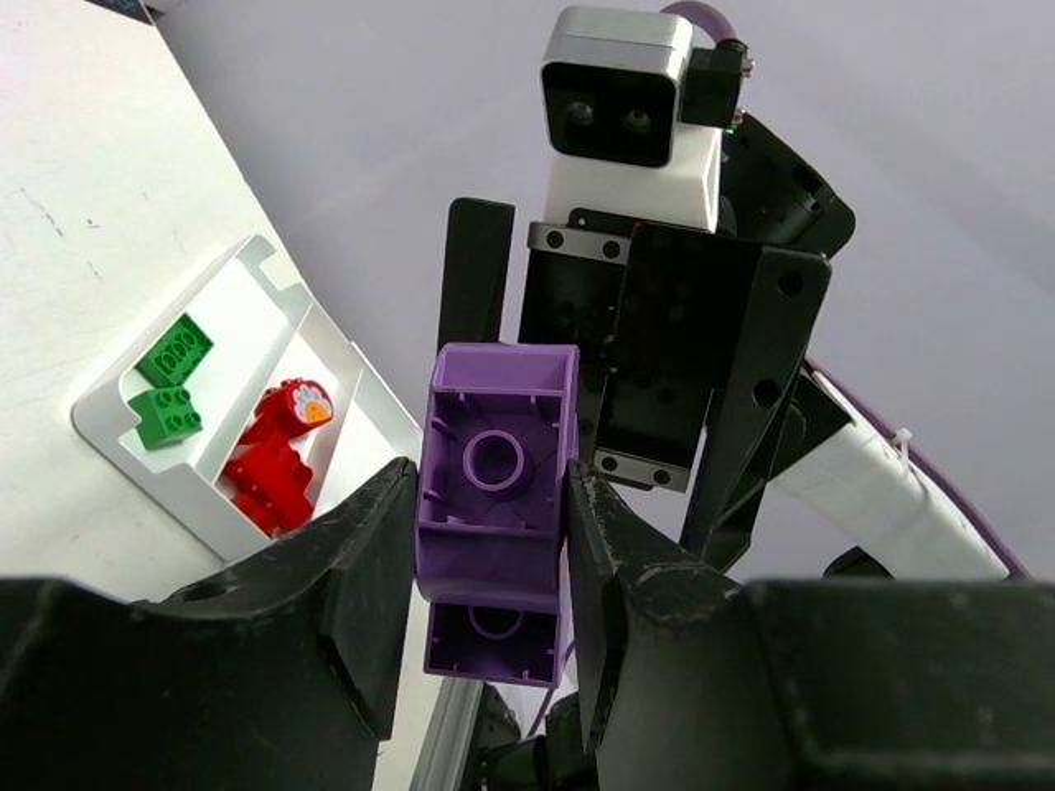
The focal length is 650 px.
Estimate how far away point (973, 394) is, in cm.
67.9
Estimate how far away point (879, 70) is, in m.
0.604
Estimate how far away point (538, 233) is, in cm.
22.6
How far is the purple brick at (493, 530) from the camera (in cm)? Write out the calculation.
Physical size ~ 7.7 cm
Endpoints: (482, 677), (507, 345)
Size in pixels = sqrt((507 - 482)**2 + (677 - 345)**2) = 333 px
Distance = focal length * physical size / size in pixels = 650 * 7.7 / 333 = 15.0 cm
